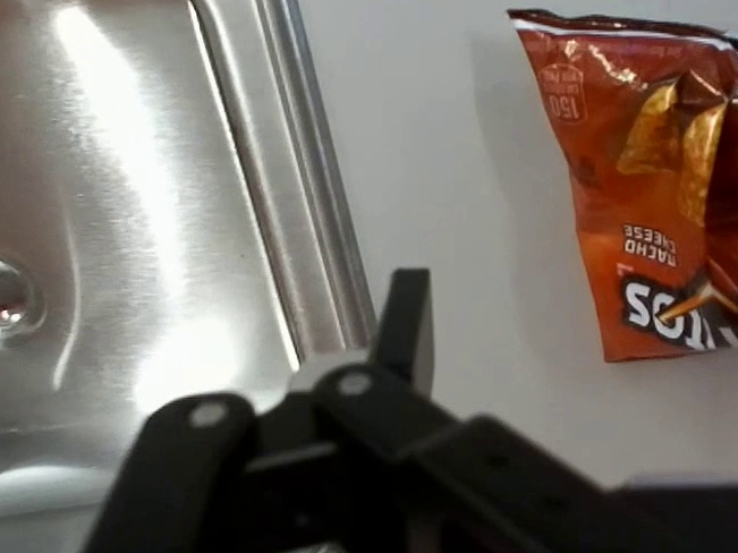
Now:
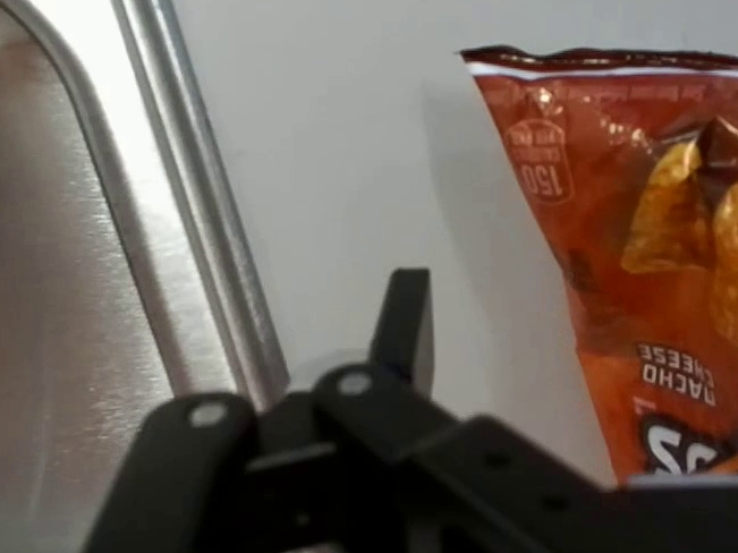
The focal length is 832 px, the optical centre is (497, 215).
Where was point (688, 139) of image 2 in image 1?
[669, 84]
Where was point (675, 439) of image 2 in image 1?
[645, 291]
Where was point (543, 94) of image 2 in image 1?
[568, 46]
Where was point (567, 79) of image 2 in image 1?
[585, 36]
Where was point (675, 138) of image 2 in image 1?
[660, 83]
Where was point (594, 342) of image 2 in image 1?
[591, 224]
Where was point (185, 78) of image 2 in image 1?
[293, 18]
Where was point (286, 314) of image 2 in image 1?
[357, 199]
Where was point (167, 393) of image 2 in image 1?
[259, 258]
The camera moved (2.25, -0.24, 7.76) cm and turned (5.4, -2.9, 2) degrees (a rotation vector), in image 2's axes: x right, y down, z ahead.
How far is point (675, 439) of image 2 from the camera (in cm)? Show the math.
Same point in image 1: (645, 291)
Lens distortion: small
With the camera's turn undone = (645, 291) rotated by (-5.4, 2.9, -2) degrees = (695, 366)
Shift in y = 366 − 439 = -73 px
Pixels from centre = 366 − 215 = 151 px
Depth = (focal length × move down − pixels from centre × move ahead) / shift = (832 × (-0.24) − 151 × 7.76) / (-73) = (-199.68 − 1171.76) / (-73) = -1371.44 / (-73) = 18.8 cm
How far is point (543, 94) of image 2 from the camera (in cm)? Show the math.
Same point in image 1: (568, 46)
Lens distortion: small
With the camera's turn undone = (568, 46) rotated by (-5.4, 2.9, -2) degrees = (605, 123)
Shift in x = 605 − 543 = 62 px
Pixels from centre = 605 − 497 = 108 px
Depth = (focal length × move right − pixels from centre × move ahead) / shift = (832 × 2.25 − 108 × 7.76) / 62 = (1872 − 838.08) / 62 = 1033.92 / 62 = 16.7 cm
